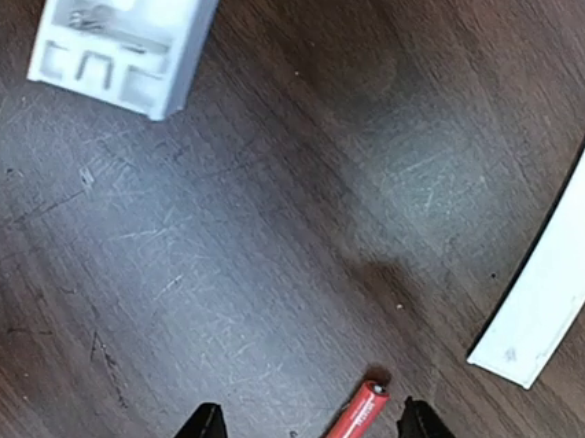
[request] Were the photo reflected across its horizontal midline, where would the thin white cover strip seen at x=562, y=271 end up, left or right?
[reply] right
[request] If the thin white cover strip were pushed a little toward the right edge of the frame, would it get farther from the centre?
[reply] yes
[request] Scanning the photo from top to bottom, which of the red-orange battery seen at x=363, y=408 or the thin white cover strip would you reach last?
[reply] the red-orange battery
